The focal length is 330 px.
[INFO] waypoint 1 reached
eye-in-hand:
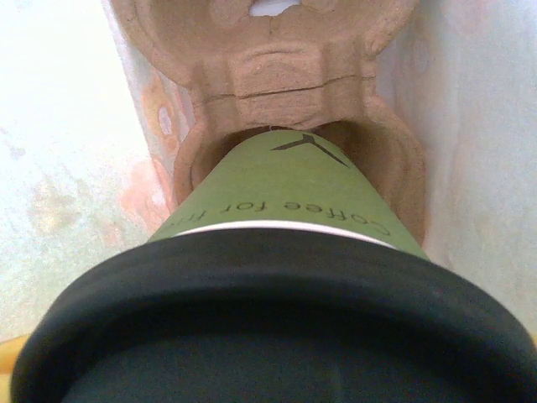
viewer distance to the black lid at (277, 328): 5.8 cm
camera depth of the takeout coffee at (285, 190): 9.3 cm
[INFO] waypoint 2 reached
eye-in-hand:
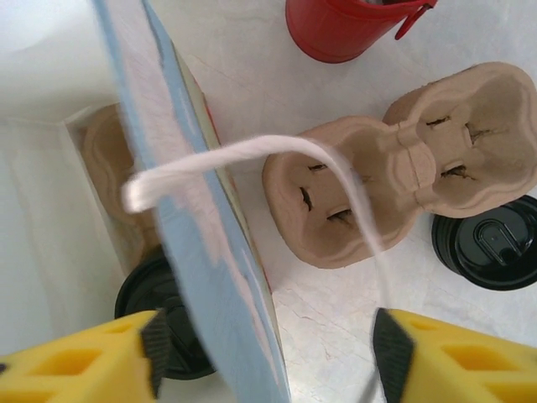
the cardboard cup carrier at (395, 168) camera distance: 24.2 cm
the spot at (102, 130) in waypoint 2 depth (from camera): 26.6 cm
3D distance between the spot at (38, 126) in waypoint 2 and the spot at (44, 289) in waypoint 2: 11.0 cm
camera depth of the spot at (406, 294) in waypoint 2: 35.3 cm
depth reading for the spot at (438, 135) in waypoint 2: 28.2 cm
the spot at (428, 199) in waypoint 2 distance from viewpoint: 25.2 cm
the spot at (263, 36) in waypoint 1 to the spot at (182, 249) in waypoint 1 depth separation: 10.9 cm
